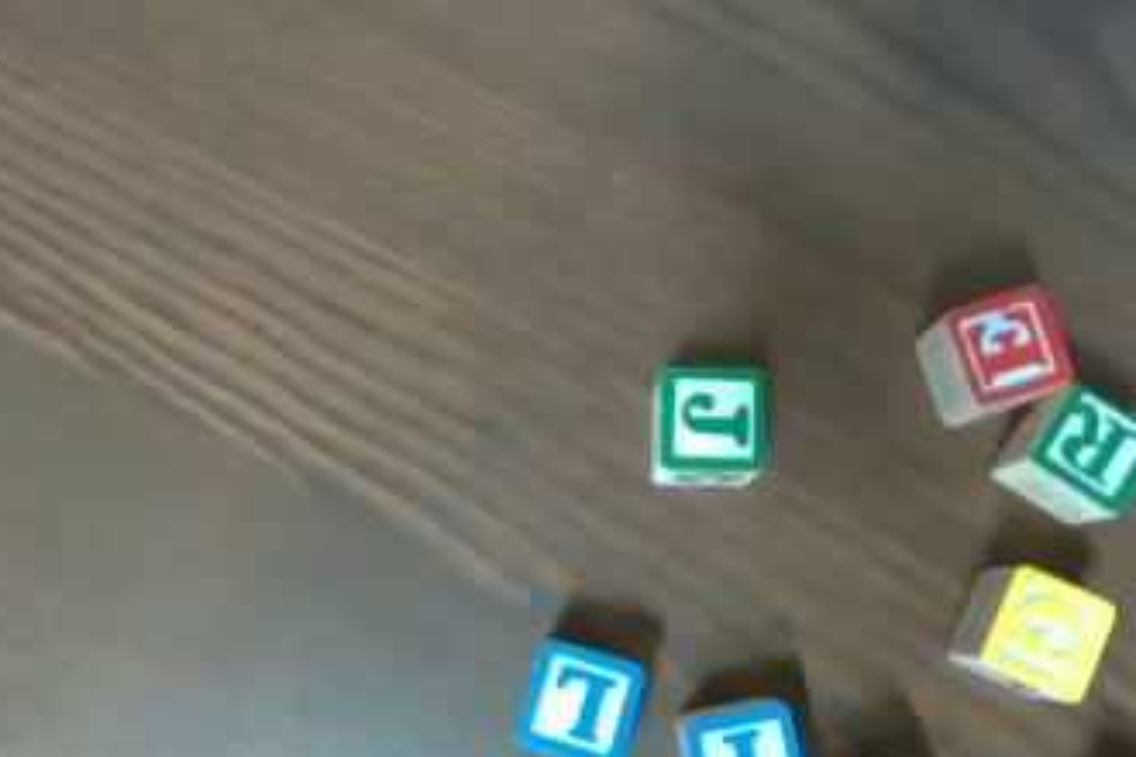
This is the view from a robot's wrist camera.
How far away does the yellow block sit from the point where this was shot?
Approximately 311mm.
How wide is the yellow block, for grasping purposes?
Approximately 39mm.
